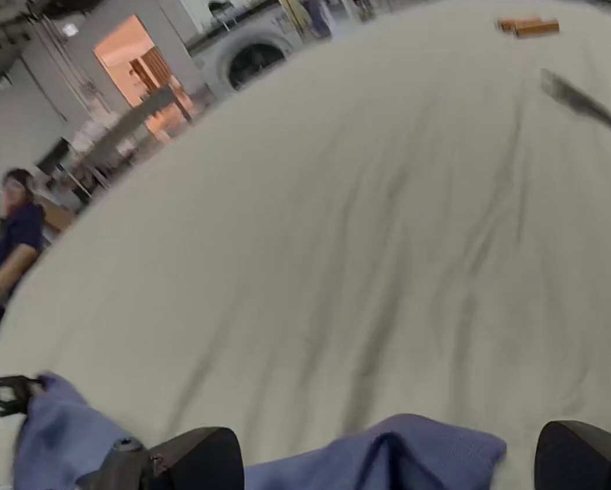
Input: Less than 9.3 cm from the camera: is that where the surface at column 590, row 68 is?
1: No
2: Yes
Output: 1
Input: Less than 42 cm from the camera: is that where the surface at column 114, row 219 is?
1: No
2: Yes
Output: 1
Input: Less than 30 cm from the camera: is that where the surface at column 305, row 372 is?
1: No
2: Yes
Output: 2
